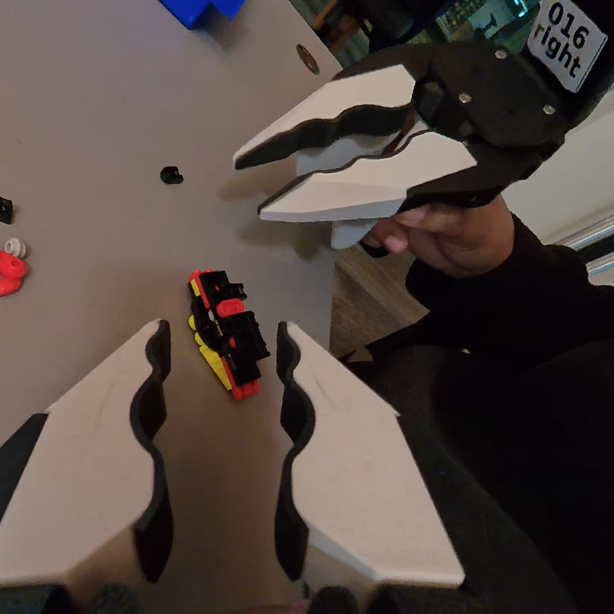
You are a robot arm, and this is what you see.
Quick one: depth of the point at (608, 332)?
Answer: Maybe 34.0 cm.
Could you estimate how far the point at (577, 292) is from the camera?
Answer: The depth is 34.8 cm.
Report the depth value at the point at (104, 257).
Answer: Looks like 18.4 cm.
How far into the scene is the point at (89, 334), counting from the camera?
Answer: About 16.1 cm from the camera.
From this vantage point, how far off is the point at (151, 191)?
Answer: The camera is 22.6 cm from the point at (151, 191).
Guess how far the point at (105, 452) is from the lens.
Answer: Close to 7.5 cm.
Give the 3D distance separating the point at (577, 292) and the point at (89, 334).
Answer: About 33.2 cm.
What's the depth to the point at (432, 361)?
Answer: I'd estimate 31.2 cm.
